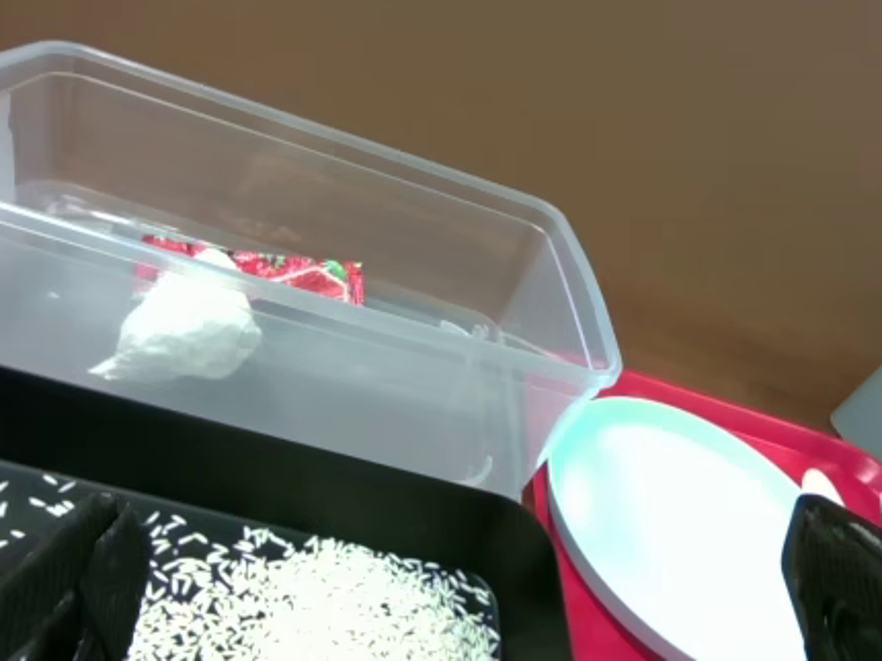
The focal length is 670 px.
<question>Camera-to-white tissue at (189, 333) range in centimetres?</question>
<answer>Approx. 25.5 cm</answer>
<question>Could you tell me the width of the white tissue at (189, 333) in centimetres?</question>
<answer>Approx. 5.3 cm</answer>
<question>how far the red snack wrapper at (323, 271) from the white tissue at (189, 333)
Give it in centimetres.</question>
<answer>Approx. 17.3 cm</answer>
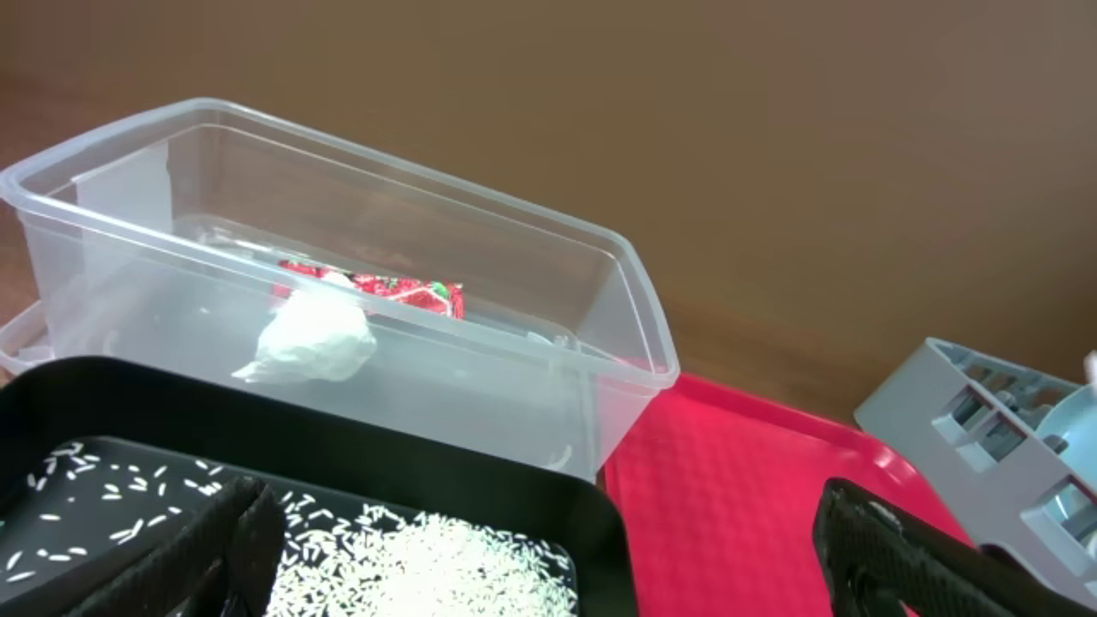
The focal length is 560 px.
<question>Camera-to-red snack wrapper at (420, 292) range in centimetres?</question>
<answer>Approx. 41.8 cm</answer>
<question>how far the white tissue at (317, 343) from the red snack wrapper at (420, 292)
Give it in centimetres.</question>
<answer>Approx. 16.4 cm</answer>
